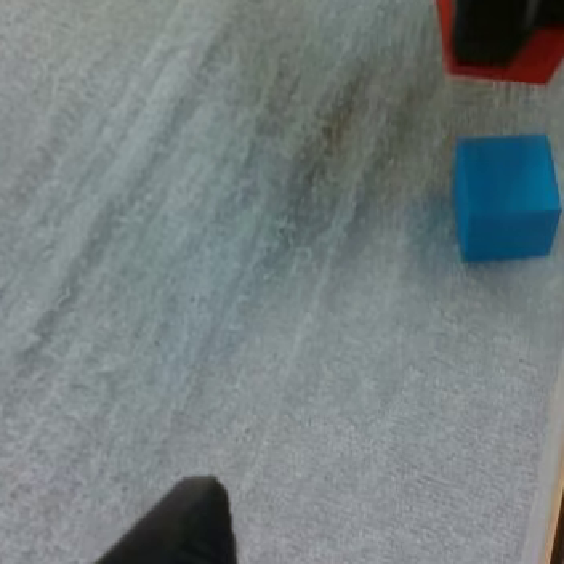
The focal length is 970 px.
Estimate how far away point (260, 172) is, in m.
0.466
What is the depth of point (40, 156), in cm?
46.7
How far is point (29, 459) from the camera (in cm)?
39.8
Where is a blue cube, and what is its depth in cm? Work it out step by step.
Pixel: (507, 185)
Endpoints: (503, 136), (510, 258)
Size in pixels = sqrt((510 - 503)^2 + (258 - 136)^2) = 122 px
Real size: about 5.7 cm
Distance = focal length * real size / size in pixels = 970 * 5.7 / 122 = 45.3 cm
